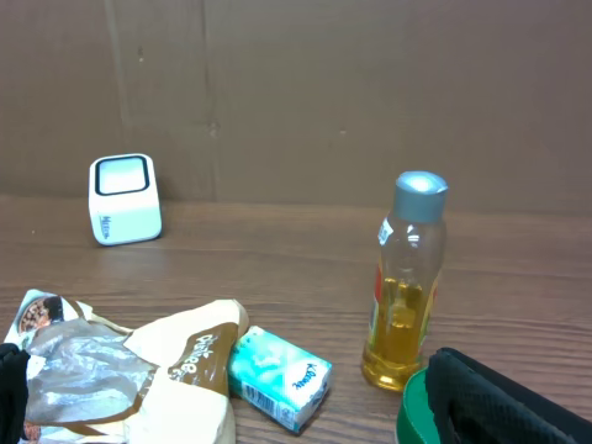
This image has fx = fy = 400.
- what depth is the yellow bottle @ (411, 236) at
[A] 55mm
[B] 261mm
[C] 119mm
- [B] 261mm
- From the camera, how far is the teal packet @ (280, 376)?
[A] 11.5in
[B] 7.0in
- [A] 11.5in
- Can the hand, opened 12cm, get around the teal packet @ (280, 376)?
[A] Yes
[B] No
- [A] Yes
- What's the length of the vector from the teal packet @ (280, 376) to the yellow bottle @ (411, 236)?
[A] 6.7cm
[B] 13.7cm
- [B] 13.7cm
